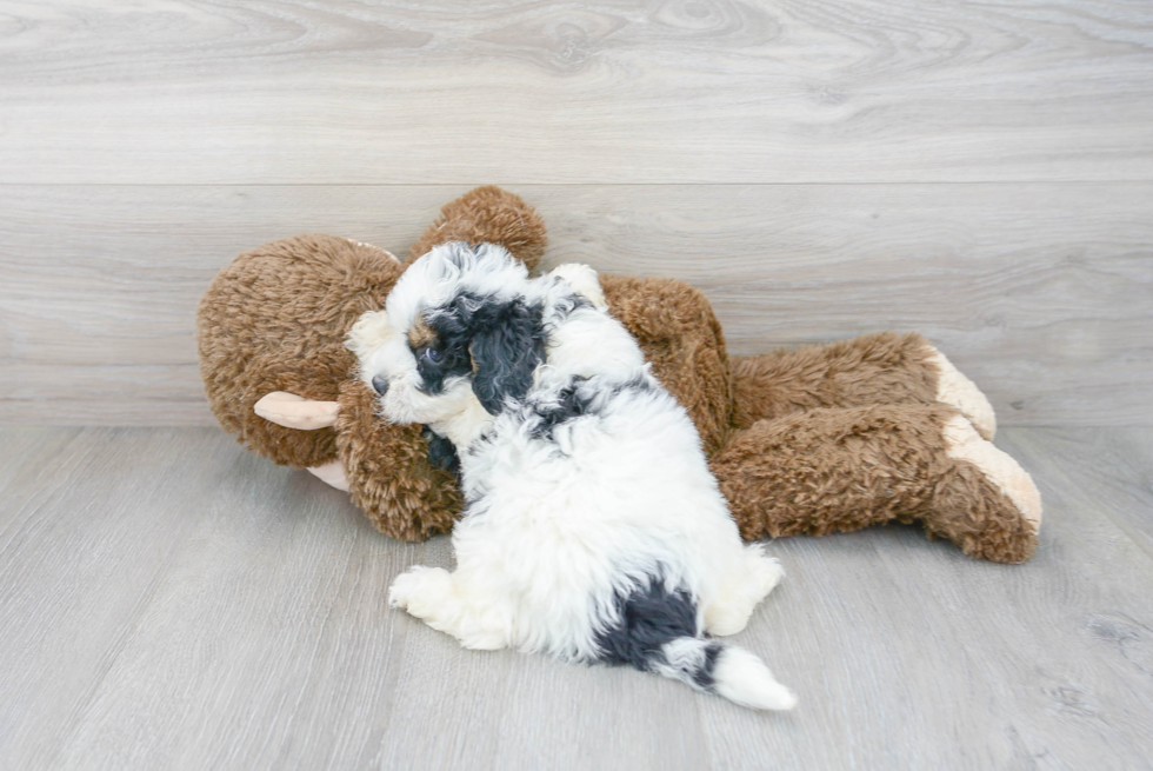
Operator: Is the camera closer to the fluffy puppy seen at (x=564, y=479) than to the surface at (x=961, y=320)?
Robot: yes
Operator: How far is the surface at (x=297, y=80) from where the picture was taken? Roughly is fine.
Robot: 79 centimeters, roughly.
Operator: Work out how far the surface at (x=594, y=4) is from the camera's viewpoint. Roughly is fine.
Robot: Roughly 77 centimeters from the viewpoint.
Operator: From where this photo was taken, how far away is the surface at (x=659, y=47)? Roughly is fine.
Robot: Maybe 78 centimeters.
